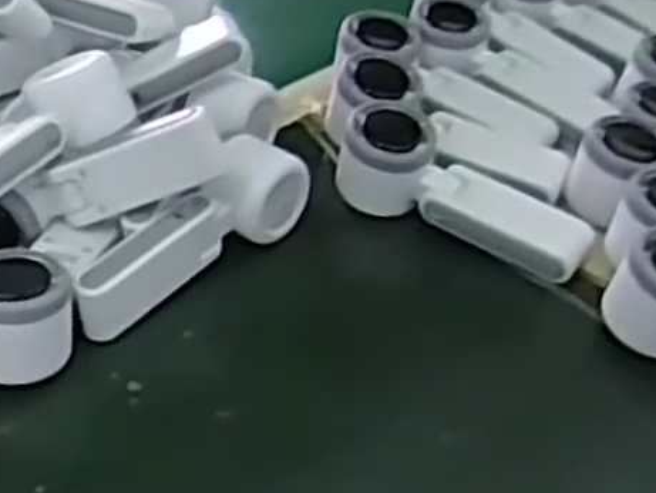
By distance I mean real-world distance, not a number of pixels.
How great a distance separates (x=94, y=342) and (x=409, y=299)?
7.20 inches

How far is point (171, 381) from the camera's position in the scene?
2.011 feet

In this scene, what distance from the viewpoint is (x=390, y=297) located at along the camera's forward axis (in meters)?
0.672

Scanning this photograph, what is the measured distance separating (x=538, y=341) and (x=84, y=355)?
0.830 feet

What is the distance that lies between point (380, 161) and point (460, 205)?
5.6 cm

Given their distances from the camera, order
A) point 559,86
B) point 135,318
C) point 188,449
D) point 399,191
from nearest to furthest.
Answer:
point 188,449 < point 135,318 < point 399,191 < point 559,86

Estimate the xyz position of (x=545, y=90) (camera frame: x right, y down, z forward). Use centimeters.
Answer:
(15.7, -11.2, 82.1)

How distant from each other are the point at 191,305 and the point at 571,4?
1.363ft

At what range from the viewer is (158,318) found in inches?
25.58

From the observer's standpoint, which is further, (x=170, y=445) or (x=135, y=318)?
(x=135, y=318)

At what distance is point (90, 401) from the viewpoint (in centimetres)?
60.1

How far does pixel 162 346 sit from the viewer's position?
63.3 centimetres

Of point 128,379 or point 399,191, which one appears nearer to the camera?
point 128,379

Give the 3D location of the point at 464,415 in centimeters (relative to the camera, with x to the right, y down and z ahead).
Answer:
(7.3, 9.0, 60.4)

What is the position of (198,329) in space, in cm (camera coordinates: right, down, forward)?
(-7.3, 4.7, 64.4)

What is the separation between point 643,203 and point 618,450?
150mm

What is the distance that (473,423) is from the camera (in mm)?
599

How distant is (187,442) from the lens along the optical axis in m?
0.576

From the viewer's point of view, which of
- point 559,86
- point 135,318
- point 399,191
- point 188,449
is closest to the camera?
point 188,449

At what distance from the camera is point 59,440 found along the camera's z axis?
1.908ft

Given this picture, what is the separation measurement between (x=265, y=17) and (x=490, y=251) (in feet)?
1.715

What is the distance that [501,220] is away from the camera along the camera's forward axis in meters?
0.693

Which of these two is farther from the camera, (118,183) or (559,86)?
(559,86)
